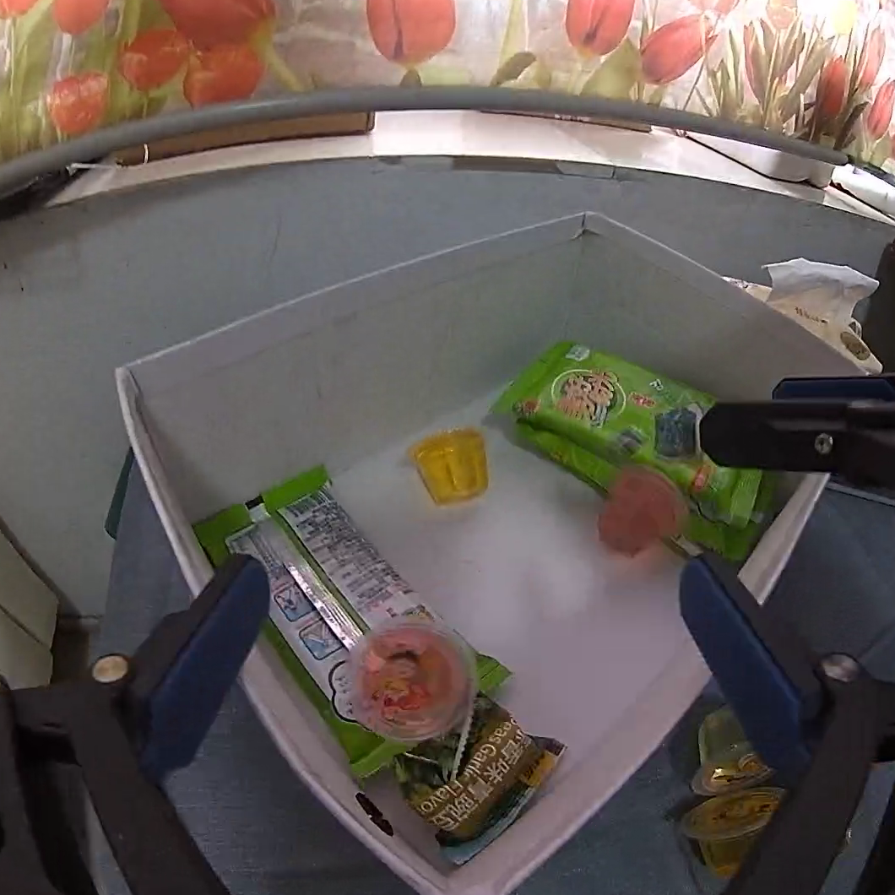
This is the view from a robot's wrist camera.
The yellow jelly cup at pixel <450, 463> is the target. Does the pink jelly cup at pixel <416, 679> need to go farther from the camera or closer to it to reach it? Answer with one word.
farther
What is the camera-frame offset (left/right, up/down, forward/back) of the pink jelly cup at pixel <416, 679> relative to the white box at pixel <355, 290>?
right by 0.033 m; down by 0.150 m; back by 0.056 m
Judging by the image, which way, down or up, should the yellow jelly cup at pixel <450, 463> go to reach the pink jelly cup at pixel <416, 679>?
down
Looking at the gripper camera image, is the yellow jelly cup at pixel <450, 463> wider than 0.02 m? (Y/N)
Y
